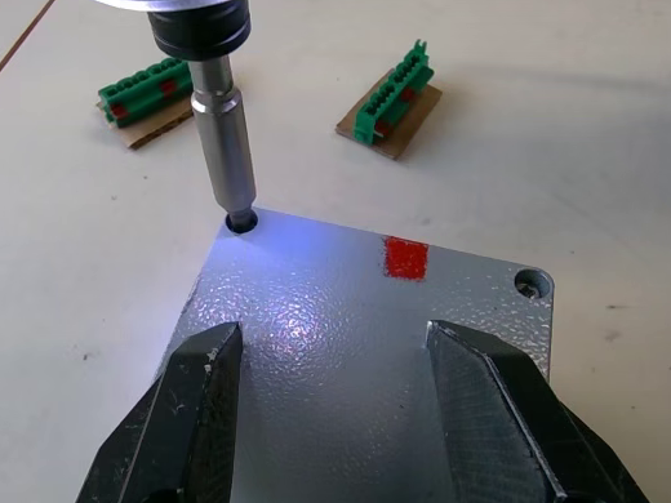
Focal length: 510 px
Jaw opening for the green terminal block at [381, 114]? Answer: ~1.3 centimetres
